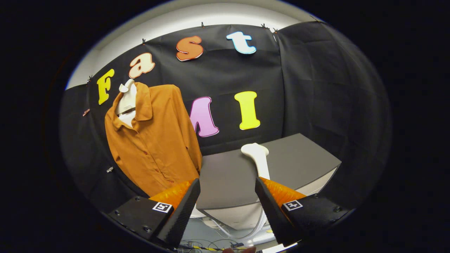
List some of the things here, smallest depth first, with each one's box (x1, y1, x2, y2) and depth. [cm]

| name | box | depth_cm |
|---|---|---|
| orange shirt | [105, 82, 202, 197] | 35.7 |
| purple letter | [190, 97, 219, 137] | 76.9 |
| yellow letter | [234, 91, 261, 130] | 78.4 |

